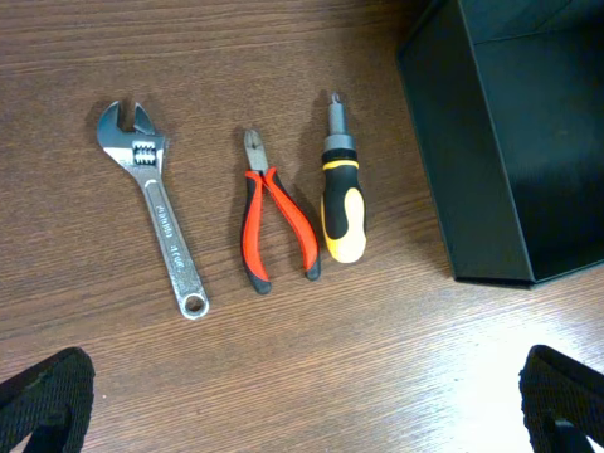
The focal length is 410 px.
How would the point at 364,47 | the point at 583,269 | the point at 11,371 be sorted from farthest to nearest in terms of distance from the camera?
the point at 364,47
the point at 11,371
the point at 583,269

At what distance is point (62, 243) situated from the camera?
0.265m

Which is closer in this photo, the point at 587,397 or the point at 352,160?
the point at 587,397

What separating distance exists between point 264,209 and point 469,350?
18.7cm

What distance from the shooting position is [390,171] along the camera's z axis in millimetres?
305

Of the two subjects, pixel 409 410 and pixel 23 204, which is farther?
pixel 409 410

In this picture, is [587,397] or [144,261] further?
[144,261]

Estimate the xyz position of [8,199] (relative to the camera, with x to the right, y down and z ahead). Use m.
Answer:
(-0.185, -0.017, 0.262)

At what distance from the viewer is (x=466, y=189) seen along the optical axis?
0.265 meters

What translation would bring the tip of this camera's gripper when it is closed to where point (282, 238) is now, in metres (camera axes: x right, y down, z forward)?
(-0.016, -0.026, 0.193)

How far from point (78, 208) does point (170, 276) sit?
7.4cm

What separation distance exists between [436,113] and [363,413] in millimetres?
217

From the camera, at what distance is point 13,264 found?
0.852 ft

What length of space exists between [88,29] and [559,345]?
0.420 metres

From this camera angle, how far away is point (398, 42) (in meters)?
0.315

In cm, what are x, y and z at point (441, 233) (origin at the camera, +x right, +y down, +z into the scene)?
(10.6, 0.5, 30.7)

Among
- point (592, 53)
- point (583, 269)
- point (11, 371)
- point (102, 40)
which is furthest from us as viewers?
point (592, 53)

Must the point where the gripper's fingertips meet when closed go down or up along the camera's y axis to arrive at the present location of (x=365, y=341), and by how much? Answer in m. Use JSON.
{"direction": "down", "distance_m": 0.049}

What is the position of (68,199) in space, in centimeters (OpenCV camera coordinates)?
(-15.0, -1.7, 26.8)

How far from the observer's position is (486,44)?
324mm

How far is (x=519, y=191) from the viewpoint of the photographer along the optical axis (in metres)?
0.320

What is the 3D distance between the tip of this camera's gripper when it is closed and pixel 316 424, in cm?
21.4

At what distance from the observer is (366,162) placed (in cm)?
30.3

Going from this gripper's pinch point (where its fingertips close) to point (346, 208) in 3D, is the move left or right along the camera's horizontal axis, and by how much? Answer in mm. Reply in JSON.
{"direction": "right", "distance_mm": 27}

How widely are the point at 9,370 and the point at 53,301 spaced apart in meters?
0.047

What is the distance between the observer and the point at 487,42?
320 mm

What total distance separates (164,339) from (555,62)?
37.6 centimetres
